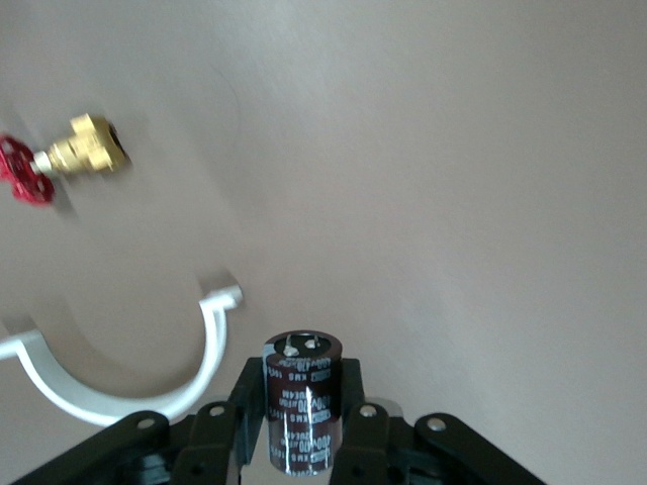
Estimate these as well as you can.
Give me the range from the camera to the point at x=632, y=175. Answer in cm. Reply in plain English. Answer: The point at x=632, y=175 is at a depth of 29.5cm.
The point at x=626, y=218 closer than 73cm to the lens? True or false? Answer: true
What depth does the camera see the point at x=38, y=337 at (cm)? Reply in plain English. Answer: The point at x=38, y=337 has a depth from the camera of 32.3cm.
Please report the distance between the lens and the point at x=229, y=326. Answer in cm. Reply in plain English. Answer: The distance from the camera to the point at x=229, y=326 is 32.4cm.
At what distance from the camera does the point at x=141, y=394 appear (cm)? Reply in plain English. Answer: The point at x=141, y=394 appears at a camera distance of 33.8cm.
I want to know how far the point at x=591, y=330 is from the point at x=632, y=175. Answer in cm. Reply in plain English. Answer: The distance of the point at x=591, y=330 from the point at x=632, y=175 is about 12.7cm.
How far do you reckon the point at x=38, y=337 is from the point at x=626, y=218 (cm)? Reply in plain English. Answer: The distance of the point at x=38, y=337 from the point at x=626, y=218 is about 48.3cm.
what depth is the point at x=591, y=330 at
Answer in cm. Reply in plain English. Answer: The depth of the point at x=591, y=330 is 32.0cm.
